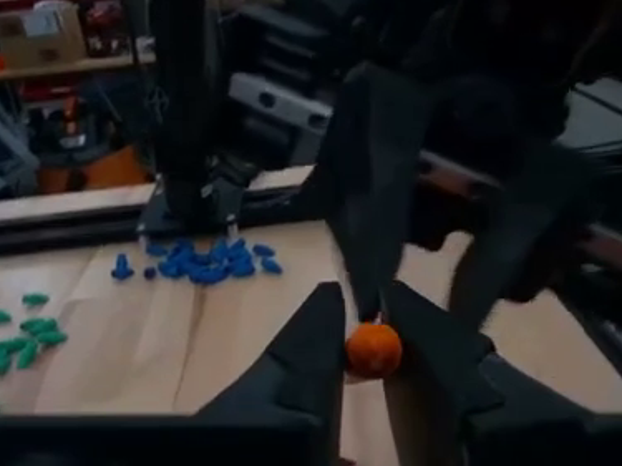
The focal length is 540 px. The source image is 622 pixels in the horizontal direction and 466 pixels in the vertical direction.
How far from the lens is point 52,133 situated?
2415mm

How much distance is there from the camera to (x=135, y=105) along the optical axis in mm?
2821

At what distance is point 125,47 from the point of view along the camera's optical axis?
266.9 centimetres

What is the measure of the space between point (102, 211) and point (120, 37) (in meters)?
2.276

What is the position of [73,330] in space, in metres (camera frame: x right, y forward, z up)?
(-0.225, 0.516, -0.093)

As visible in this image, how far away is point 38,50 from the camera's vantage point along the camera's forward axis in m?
2.408

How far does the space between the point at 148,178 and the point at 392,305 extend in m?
2.573

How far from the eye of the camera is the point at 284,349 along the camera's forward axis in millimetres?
75

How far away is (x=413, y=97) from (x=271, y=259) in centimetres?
43.9

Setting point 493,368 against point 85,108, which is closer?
point 493,368

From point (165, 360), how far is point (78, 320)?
122 millimetres

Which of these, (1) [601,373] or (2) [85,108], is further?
(2) [85,108]

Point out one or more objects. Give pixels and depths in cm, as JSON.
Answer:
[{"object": "orange crayon", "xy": [370, 349], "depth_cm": 8.5}]

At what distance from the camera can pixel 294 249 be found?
0.611 metres

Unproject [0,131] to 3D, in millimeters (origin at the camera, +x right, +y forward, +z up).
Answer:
(-1194, 2069, 391)

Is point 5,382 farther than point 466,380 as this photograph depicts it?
Yes

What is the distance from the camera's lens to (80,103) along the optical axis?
8.247 feet

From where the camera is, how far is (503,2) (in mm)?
166
